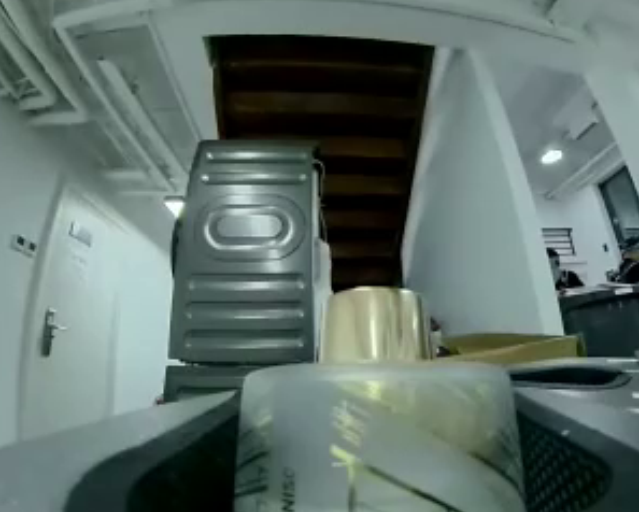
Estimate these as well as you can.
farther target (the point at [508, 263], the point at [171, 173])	the point at [171, 173]
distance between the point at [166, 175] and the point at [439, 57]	2.23 m
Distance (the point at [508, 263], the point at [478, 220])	0.32 m
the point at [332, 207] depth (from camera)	2.32 m
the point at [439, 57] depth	1.64 m
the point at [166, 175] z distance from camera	2.57 m
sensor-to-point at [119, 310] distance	2.84 m
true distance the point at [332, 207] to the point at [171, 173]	1.39 m
